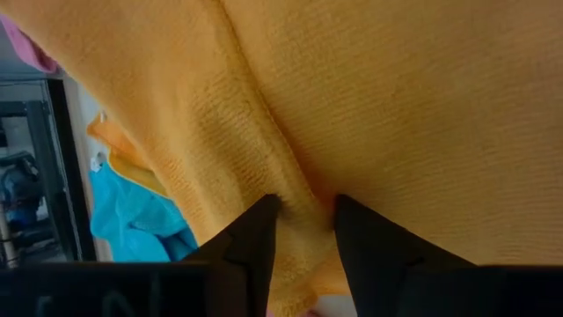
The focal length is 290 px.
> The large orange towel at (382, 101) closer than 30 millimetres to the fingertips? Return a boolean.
false
